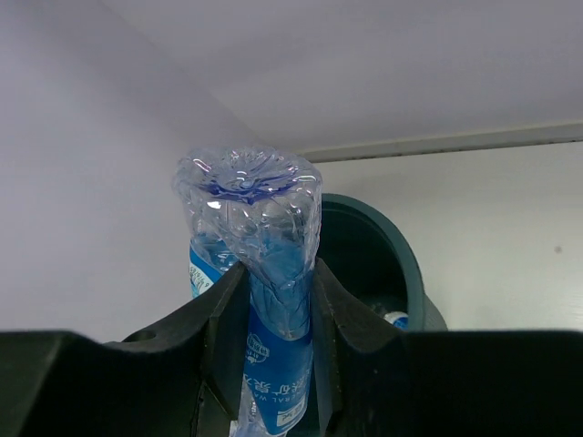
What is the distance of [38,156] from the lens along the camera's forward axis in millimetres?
481

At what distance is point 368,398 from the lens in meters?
0.05

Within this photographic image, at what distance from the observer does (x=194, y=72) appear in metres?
0.63

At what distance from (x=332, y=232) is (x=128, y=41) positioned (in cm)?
46.0

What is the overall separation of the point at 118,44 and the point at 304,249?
58.0cm

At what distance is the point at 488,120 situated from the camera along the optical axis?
0.54m

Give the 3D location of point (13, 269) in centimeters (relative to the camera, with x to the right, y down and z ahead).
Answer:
(-36.4, 6.4, 46.3)

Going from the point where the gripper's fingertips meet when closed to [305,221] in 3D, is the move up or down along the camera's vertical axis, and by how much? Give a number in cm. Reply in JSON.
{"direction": "up", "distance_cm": 1.9}

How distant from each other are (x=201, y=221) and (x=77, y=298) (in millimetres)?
482

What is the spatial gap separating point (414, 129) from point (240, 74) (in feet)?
1.00

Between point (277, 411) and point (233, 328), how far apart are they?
69 mm

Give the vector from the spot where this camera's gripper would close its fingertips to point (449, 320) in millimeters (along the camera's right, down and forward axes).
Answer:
(214, 114, 330)

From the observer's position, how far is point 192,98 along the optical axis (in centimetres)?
66.4

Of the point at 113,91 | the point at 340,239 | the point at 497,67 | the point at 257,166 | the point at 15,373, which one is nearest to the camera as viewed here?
the point at 15,373

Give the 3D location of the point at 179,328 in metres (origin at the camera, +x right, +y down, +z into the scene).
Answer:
(-0.025, 0.024, 0.080)

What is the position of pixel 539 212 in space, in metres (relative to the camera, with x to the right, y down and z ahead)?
(0.325, -0.011, 0.470)

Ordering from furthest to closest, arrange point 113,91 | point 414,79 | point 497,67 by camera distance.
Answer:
point 113,91
point 414,79
point 497,67

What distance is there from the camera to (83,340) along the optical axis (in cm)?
3.5

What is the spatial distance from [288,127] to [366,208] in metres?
0.43

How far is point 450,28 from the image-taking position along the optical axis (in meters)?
0.41

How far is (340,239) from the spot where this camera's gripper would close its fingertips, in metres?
0.27

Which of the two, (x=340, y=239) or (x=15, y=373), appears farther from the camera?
(x=340, y=239)

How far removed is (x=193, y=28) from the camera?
531mm

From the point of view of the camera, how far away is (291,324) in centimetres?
13.7

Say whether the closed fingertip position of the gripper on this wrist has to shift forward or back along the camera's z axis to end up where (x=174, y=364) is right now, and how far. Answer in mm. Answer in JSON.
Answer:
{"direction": "back", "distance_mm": 99}

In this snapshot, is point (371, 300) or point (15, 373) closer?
point (15, 373)

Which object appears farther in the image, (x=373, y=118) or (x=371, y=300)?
(x=373, y=118)
